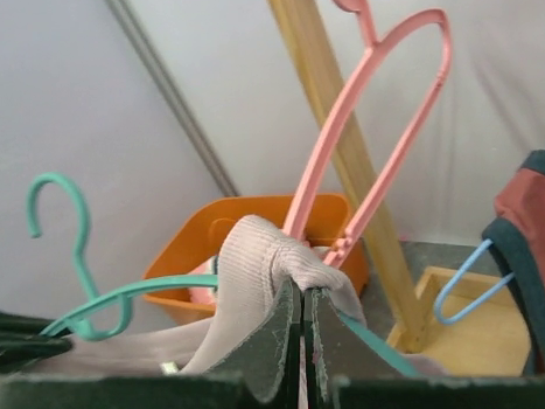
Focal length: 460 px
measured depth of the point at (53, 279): 32.2 inches
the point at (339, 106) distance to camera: 14.3 inches
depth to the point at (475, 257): 10.5 inches
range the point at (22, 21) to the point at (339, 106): 25.6 inches
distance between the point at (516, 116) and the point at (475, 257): 17.7 inches
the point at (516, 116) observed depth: 24.6 inches
